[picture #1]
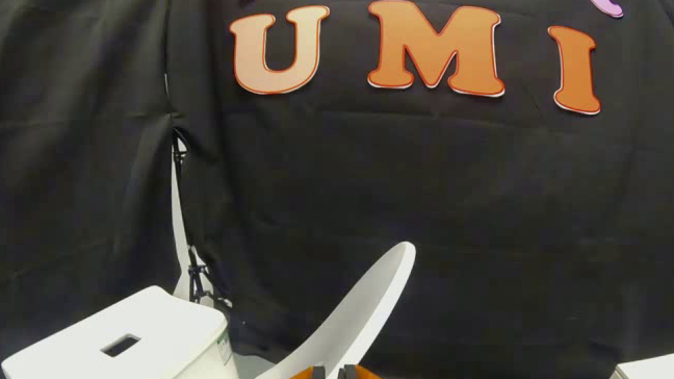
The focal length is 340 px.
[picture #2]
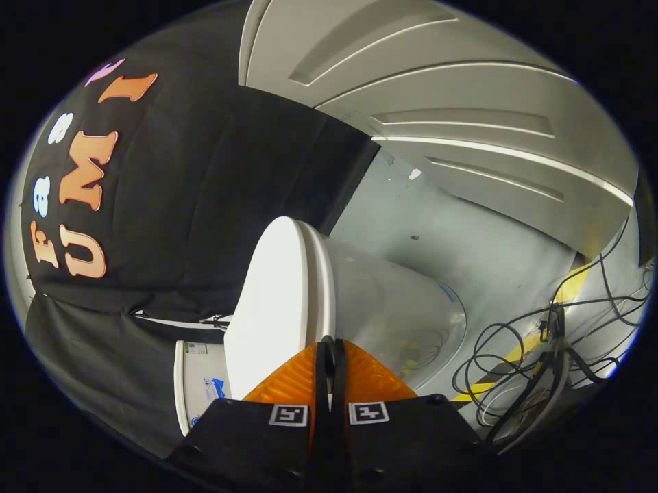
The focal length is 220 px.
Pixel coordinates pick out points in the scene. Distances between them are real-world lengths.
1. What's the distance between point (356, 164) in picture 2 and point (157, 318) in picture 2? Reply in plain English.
They're about 1.572m apart.
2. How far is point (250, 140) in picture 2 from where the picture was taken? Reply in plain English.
The depth is 0.778m.
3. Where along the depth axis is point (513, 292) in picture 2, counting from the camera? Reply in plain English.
Roughly 0.370m.
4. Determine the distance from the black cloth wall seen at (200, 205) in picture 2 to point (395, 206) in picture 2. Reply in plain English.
They're about 0.815m apart.
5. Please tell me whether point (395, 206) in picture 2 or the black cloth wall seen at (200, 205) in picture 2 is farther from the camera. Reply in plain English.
The more distant is the black cloth wall seen at (200, 205) in picture 2.
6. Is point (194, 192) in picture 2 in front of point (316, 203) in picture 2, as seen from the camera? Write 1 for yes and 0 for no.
1
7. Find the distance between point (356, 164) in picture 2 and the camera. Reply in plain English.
Maybe 1.072m.
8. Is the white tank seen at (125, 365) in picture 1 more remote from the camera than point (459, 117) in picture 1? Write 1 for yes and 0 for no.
0
